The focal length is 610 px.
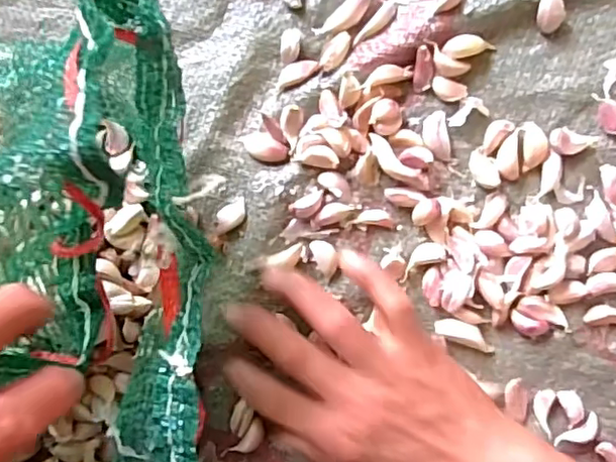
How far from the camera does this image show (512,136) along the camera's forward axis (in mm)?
339

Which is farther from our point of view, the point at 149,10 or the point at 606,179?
the point at 606,179

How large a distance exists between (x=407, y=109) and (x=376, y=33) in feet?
0.151

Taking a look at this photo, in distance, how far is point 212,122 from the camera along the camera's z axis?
35.6 centimetres

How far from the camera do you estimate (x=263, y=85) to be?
0.357 metres

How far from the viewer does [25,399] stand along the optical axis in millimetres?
194

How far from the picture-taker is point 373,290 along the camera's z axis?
32.3 centimetres

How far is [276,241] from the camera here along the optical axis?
1.177 feet

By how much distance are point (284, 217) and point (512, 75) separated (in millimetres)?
150

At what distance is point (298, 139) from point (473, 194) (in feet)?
0.339

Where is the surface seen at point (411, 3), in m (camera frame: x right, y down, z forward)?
(0.057, -0.128, 0.341)

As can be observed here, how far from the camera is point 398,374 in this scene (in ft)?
1.050

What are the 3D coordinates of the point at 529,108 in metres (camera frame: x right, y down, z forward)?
(0.122, -0.068, 0.341)

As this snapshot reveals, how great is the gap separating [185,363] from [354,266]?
11.1cm

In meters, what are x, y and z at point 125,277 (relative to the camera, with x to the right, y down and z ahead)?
(-0.108, 0.027, 0.358)

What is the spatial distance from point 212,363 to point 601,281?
0.227m

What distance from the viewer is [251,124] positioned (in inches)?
14.14

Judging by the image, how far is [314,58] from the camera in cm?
35.3

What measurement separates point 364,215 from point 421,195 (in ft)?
0.114
